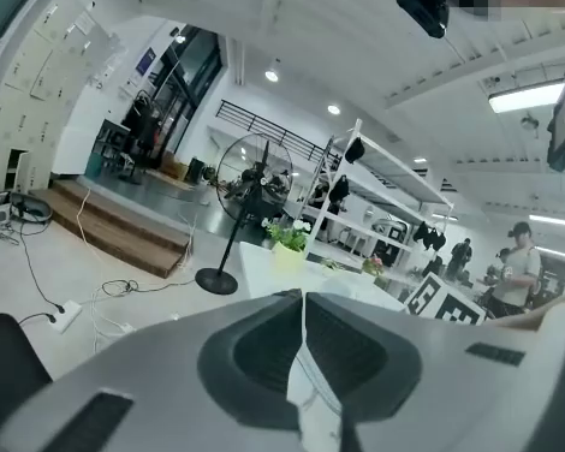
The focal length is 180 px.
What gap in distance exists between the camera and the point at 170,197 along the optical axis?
2749mm

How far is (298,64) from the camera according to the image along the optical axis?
175.3cm

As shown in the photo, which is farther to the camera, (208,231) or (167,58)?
(167,58)

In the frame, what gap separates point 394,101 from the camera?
5.887ft

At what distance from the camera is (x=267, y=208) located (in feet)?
5.445

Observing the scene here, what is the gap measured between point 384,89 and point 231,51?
5.603 m

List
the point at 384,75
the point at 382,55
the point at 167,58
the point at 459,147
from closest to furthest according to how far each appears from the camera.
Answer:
the point at 382,55 → the point at 384,75 → the point at 459,147 → the point at 167,58

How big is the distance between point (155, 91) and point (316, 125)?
614.0 cm

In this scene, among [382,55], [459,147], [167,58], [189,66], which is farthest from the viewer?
[189,66]

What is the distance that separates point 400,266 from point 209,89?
25.601 ft

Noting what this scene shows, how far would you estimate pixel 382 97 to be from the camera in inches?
77.75

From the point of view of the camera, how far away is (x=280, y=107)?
6.755 meters

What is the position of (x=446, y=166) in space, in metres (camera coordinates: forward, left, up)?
(2.437, -2.988, 1.033)

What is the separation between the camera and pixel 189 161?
238.63 inches

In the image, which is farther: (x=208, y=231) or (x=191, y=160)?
(x=191, y=160)

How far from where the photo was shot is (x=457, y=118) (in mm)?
1511

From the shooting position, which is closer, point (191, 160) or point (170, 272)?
point (170, 272)

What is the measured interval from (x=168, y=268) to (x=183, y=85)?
197.82 inches

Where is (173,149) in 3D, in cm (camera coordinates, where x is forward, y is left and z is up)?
(543.4, 374.8, 249.1)

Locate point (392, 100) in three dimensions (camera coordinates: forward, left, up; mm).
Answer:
(1843, -1468, 1689)

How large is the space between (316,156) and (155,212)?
6755 mm

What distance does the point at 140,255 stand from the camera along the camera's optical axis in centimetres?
135.0

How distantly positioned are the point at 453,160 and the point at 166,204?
15.938 feet
